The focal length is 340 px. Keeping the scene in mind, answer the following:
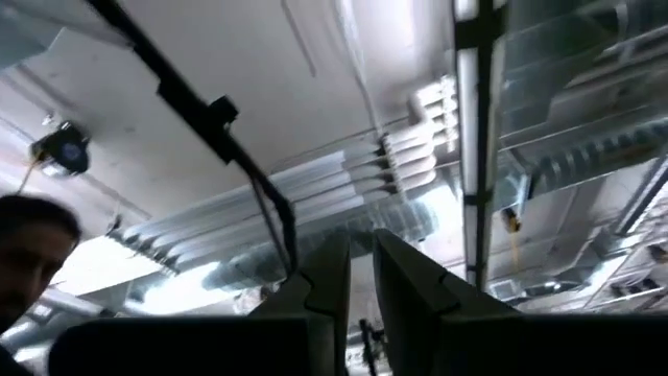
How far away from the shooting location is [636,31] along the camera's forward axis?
71.41 inches

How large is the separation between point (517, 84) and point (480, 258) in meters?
1.57

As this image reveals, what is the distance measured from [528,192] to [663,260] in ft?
12.57

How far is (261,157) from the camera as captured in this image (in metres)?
2.59

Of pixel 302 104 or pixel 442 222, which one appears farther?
pixel 442 222

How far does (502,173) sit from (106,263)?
10.542 feet

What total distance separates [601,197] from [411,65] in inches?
132.60

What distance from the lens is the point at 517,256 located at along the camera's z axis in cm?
473.0

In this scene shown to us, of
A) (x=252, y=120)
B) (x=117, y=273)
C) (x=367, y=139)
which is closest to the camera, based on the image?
(x=367, y=139)

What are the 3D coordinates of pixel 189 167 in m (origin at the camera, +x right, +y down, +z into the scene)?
(-1.089, -0.134, 2.577)

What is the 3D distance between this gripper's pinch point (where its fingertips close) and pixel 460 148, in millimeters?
1915

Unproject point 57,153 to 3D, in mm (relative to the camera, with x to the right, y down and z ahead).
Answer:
(-1807, -211, 2213)

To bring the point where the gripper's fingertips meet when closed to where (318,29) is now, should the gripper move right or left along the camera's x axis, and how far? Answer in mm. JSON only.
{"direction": "left", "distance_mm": 89}

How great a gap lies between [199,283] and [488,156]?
2.69 meters

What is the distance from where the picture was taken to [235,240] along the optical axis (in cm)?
269.0

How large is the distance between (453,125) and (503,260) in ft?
10.57

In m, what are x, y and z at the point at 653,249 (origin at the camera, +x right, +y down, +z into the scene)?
(4.600, 0.915, 4.812)

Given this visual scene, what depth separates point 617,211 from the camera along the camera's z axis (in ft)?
13.99

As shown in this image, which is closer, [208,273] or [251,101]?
[251,101]

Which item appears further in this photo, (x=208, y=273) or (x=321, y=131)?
(x=208, y=273)

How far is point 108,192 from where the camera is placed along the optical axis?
2.65 meters

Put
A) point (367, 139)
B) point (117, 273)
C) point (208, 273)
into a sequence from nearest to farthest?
point (367, 139)
point (117, 273)
point (208, 273)

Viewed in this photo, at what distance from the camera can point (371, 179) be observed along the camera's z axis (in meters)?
2.33

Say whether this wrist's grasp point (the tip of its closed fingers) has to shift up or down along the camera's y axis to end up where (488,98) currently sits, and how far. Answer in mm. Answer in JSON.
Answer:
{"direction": "up", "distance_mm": 407}

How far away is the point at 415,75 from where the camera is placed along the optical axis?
227.6 centimetres

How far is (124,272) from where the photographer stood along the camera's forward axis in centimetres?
274.3

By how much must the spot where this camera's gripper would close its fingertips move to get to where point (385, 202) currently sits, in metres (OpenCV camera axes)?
(0.417, 0.116, 2.610)
